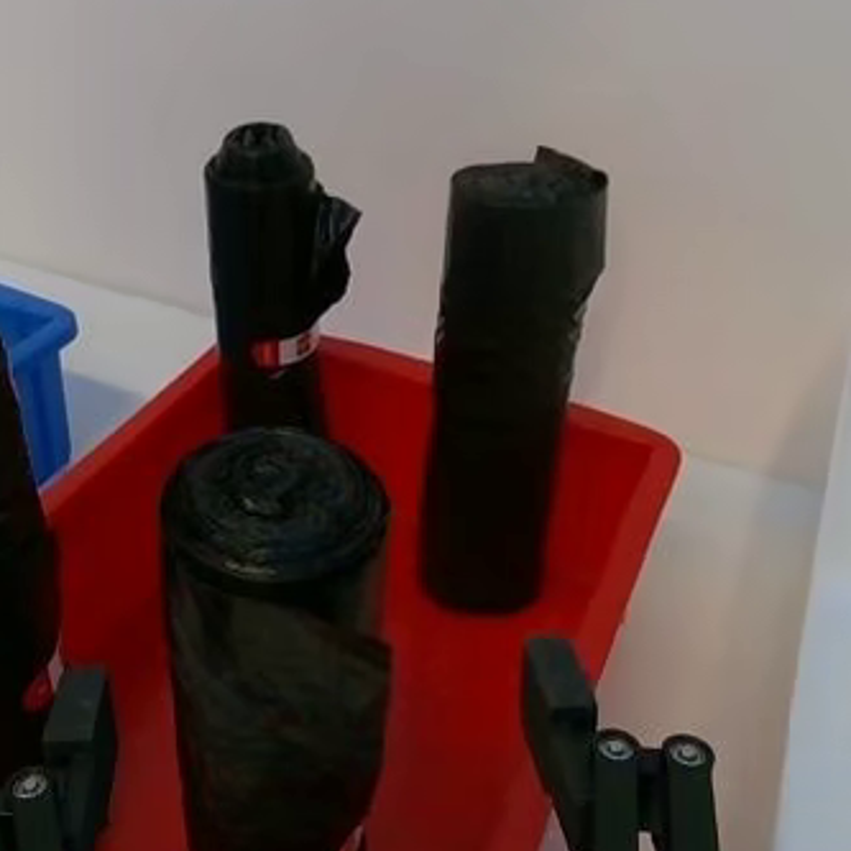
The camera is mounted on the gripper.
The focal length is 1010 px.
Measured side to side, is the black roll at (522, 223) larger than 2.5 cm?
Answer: yes
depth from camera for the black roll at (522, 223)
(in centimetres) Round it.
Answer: 29 cm, roughly.
